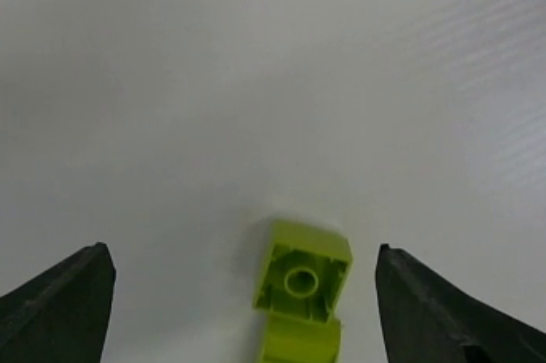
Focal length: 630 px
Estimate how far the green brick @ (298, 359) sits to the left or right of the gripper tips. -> Right 18mm.
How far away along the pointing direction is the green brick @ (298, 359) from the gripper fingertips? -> 26mm.
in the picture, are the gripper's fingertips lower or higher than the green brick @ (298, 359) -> Higher.
